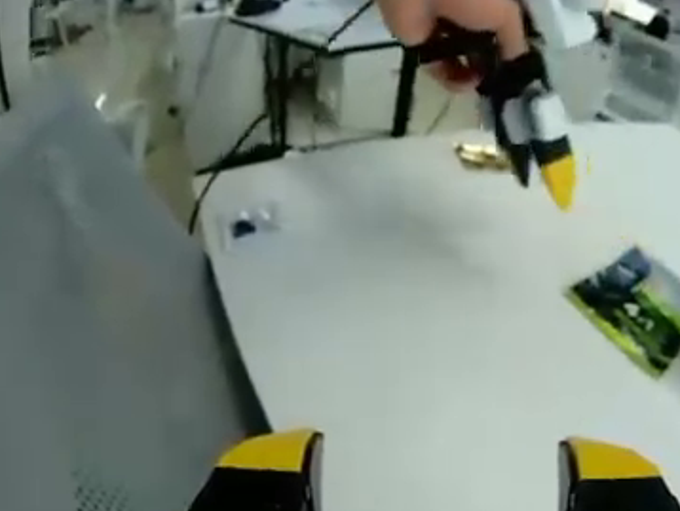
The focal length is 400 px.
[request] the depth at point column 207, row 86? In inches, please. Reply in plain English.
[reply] It's roughly 61.1 in from the lens.
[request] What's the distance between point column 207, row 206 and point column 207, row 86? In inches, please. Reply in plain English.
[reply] ~55.3 in
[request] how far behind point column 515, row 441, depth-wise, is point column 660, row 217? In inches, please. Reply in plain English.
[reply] 8.0 in.
